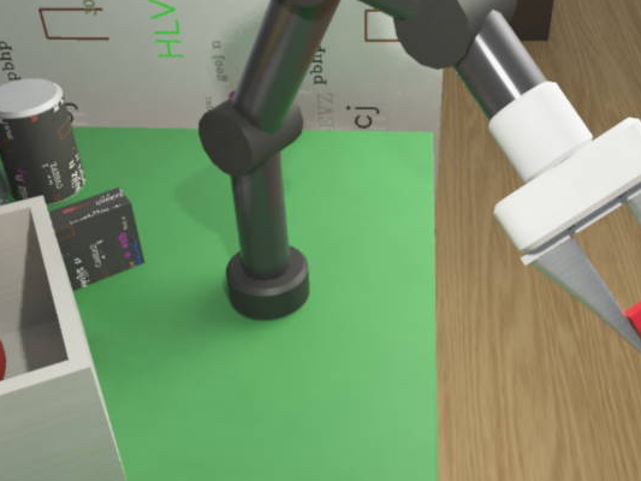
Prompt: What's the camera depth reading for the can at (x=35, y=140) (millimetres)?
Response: 807 millimetres

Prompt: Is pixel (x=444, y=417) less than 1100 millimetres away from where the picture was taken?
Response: No

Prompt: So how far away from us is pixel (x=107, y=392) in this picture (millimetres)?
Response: 658 millimetres

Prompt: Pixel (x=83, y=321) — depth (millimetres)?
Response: 722 millimetres

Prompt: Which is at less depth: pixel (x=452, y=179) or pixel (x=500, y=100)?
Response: Pixel (x=500, y=100)

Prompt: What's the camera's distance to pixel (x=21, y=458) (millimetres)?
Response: 537 millimetres

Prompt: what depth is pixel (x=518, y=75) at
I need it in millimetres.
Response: 488 millimetres

